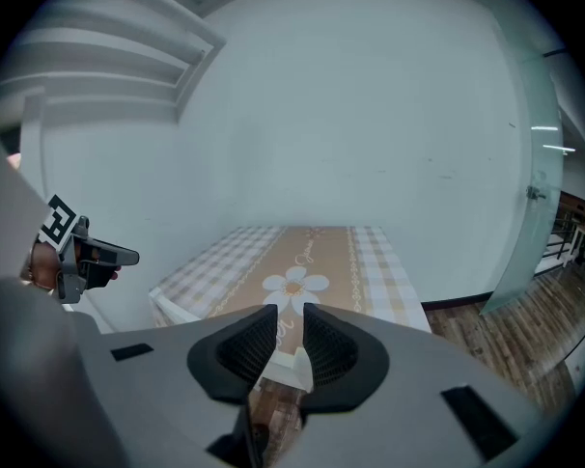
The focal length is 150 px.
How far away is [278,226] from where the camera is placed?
0.788 m

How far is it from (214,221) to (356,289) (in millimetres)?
1020

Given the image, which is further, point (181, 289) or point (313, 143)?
point (313, 143)

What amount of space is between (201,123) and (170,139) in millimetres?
267

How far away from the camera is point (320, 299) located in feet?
1.025

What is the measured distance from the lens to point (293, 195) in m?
0.770

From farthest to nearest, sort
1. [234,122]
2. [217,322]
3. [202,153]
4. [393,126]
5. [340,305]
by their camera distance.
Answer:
1. [202,153]
2. [234,122]
3. [393,126]
4. [340,305]
5. [217,322]

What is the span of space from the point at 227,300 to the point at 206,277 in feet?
0.498

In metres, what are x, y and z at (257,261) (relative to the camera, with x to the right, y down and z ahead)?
(-0.122, 0.094, 0.491)

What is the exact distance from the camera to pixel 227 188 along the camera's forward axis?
2.849ft

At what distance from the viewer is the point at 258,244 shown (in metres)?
0.610

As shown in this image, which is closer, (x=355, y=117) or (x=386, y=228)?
(x=355, y=117)

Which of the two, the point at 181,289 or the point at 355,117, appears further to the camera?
the point at 355,117

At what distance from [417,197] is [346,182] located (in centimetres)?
38.3

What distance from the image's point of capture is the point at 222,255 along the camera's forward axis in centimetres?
55.3

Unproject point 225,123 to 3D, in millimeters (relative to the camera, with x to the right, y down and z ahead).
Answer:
(-401, -660, 696)

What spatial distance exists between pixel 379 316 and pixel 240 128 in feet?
3.279

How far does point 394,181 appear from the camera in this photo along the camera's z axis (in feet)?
1.978

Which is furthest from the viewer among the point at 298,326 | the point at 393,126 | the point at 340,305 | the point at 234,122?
the point at 234,122

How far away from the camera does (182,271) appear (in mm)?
462

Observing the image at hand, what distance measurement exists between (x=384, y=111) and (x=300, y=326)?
887 mm

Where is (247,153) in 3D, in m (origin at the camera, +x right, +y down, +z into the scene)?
(-0.256, -0.455, 0.747)

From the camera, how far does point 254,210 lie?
872mm
